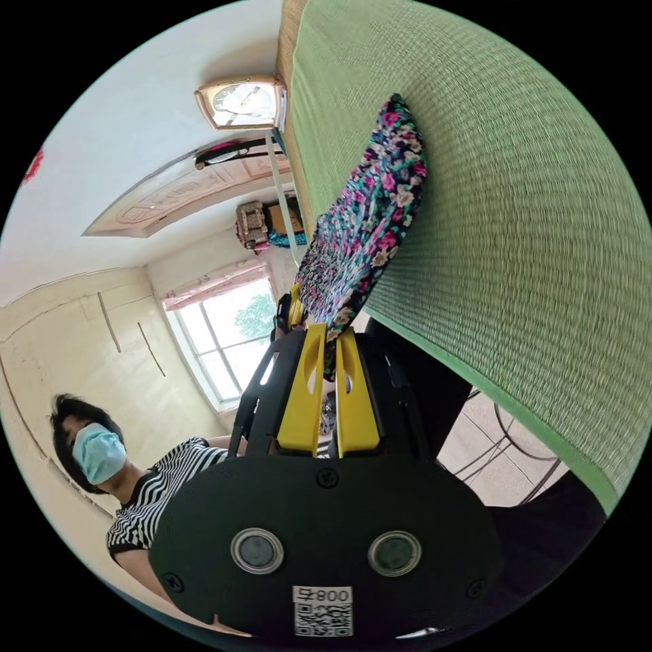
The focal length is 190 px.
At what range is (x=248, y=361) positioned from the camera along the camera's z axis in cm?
371.9

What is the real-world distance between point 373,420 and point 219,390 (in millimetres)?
4613

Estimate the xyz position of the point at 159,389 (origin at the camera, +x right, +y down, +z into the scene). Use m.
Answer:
(-2.723, 0.915, 2.298)

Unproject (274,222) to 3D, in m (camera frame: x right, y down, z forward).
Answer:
(-0.687, -1.404, 2.157)

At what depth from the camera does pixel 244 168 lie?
1.299 m

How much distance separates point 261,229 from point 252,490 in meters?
2.552

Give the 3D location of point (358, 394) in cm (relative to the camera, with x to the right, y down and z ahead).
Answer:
(1.3, 2.6, 7.6)

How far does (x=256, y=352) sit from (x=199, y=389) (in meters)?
1.498

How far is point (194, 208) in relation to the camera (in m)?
1.566

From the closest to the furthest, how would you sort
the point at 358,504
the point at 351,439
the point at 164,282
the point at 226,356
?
the point at 358,504 → the point at 351,439 → the point at 164,282 → the point at 226,356

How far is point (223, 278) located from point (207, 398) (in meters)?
2.506

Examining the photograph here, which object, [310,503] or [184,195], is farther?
[184,195]

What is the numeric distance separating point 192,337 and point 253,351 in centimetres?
127.3

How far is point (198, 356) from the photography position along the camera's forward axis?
10.929ft

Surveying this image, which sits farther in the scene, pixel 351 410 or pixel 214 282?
pixel 214 282

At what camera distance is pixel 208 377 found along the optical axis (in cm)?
354.1

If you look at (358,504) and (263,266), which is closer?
(358,504)

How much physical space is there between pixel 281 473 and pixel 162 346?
382.5 centimetres

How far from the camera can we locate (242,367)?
3.736 meters

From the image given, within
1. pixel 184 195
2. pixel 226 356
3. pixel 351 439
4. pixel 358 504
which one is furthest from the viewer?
pixel 226 356

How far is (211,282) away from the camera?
270.1 centimetres

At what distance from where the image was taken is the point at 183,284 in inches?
103.54

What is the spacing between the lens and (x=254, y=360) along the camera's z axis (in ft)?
12.191
